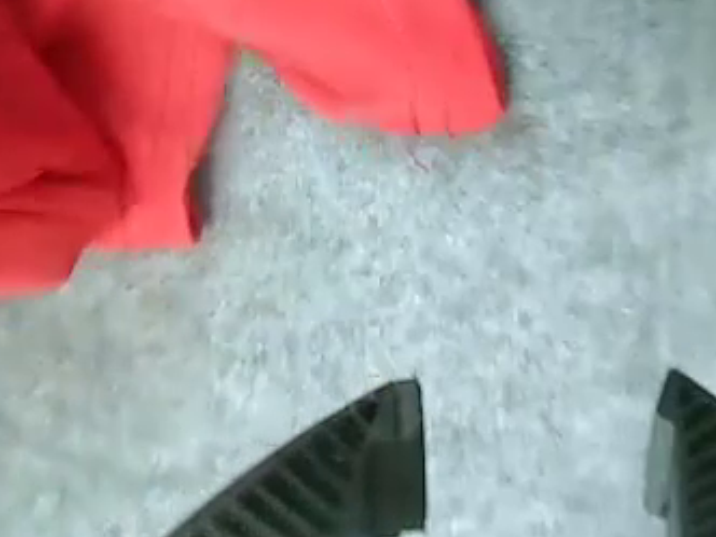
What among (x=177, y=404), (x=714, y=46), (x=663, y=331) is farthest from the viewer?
(x=177, y=404)

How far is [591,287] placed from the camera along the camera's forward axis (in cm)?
21.9

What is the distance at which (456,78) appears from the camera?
19.8 cm

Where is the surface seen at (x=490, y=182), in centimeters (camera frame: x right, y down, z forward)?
(3.0, -1.9, 21.7)

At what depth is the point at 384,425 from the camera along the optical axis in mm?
124

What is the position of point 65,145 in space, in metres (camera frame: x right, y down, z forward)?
(-0.060, -0.026, 0.212)

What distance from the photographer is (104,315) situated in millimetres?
247

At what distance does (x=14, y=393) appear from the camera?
25.8 cm

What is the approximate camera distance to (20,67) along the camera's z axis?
0.208m

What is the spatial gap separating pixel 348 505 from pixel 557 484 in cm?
14.1

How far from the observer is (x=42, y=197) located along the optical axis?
20.9 cm

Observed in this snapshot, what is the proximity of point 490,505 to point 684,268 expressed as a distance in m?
0.077

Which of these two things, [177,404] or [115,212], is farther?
[177,404]

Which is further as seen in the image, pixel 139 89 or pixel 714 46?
pixel 139 89

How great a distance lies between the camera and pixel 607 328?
222 mm

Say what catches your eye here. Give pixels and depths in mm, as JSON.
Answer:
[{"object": "crumpled red shirt", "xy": [76, 1], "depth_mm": 212}]

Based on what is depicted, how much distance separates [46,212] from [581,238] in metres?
0.114

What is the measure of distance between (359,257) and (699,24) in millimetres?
92
